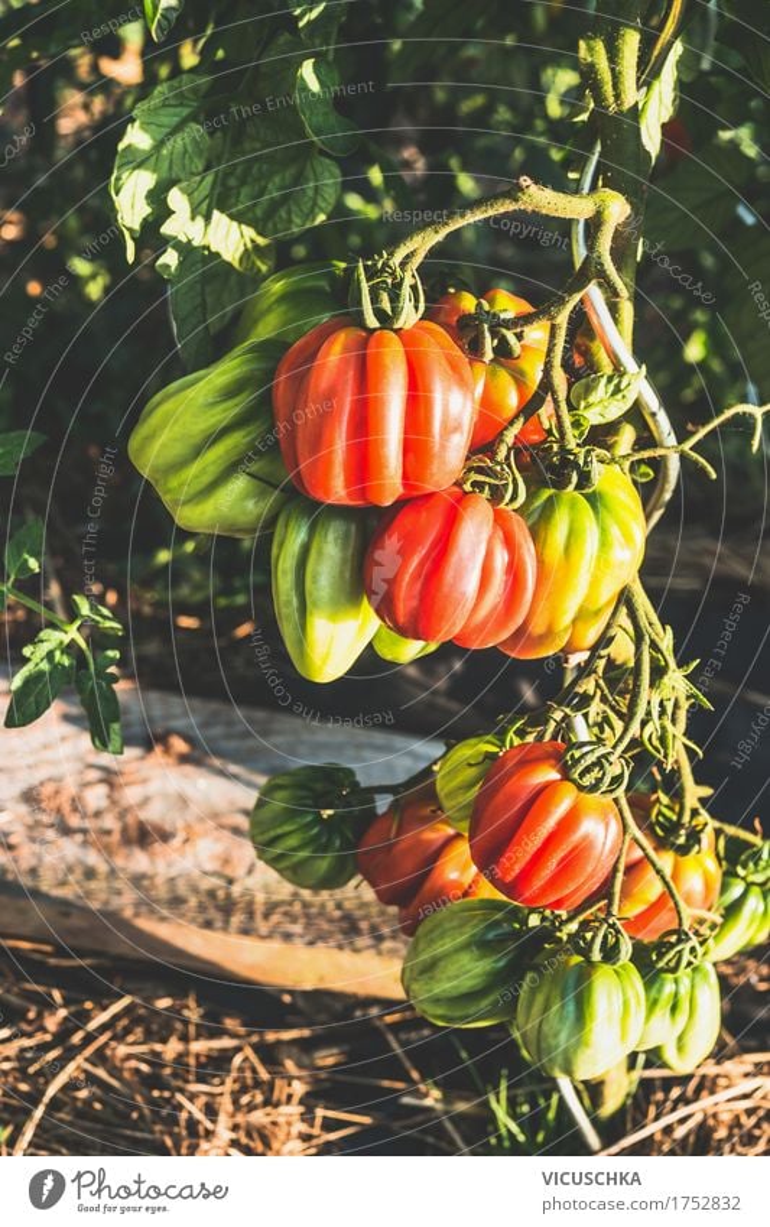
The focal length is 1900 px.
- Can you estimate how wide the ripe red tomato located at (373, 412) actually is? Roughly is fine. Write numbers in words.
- Eight centimetres.
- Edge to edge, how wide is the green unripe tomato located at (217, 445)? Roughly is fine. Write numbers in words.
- Eight centimetres.
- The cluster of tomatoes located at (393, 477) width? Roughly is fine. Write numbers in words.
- Twenty centimetres.
